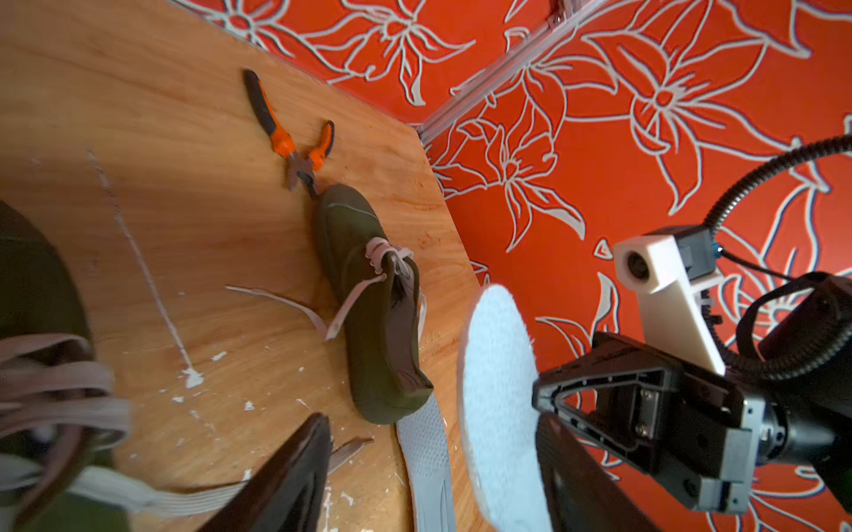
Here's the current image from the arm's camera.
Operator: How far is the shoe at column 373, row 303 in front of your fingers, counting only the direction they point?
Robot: Close to 174 mm.
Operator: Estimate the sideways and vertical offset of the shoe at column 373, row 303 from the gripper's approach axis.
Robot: Go 55 mm left and 77 mm down.
